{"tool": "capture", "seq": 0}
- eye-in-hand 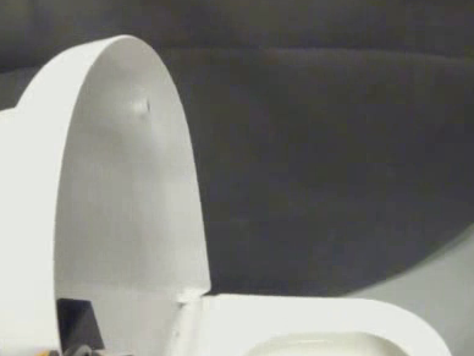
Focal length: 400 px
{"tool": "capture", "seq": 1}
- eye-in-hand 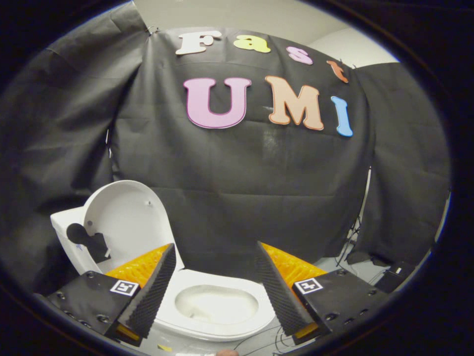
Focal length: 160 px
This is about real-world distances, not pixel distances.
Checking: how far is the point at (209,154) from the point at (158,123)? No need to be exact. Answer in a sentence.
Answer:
Going straight from the point at (209,154) to the point at (158,123) covers 29cm.
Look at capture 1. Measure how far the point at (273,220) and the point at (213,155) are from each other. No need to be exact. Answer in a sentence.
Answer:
A straight line from the point at (273,220) to the point at (213,155) would be 47cm long.
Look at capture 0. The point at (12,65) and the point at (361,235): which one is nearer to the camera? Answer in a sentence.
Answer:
In the depth comparison of the point at (12,65) and the point at (361,235), the closer one is the point at (12,65).
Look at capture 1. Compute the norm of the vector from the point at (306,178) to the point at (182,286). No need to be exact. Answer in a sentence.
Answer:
The distance from the point at (306,178) to the point at (182,286) is 77cm.
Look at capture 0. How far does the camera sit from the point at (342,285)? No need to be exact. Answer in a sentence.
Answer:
Seen from the camera, the point at (342,285) lies at a depth of 103cm.
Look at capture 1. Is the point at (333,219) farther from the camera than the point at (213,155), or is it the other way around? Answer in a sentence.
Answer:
Seen from the camera, of the point at (333,219) and the point at (213,155) the further one is the point at (333,219).
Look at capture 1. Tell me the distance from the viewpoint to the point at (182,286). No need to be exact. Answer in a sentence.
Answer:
The distance from the camera to the point at (182,286) is 38cm.
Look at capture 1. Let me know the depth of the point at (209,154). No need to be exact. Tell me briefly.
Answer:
The depth at the point at (209,154) is 70cm.
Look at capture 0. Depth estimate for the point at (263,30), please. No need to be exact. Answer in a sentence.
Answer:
Relative to the camera, the point at (263,30) sits at a depth of 60cm.
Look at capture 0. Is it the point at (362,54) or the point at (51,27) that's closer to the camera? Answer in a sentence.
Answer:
Of the point at (362,54) and the point at (51,27), the shallower in depth is the point at (51,27).
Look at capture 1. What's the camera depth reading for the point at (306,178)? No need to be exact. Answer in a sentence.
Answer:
From where the picture was taken, the point at (306,178) is about 78cm away.
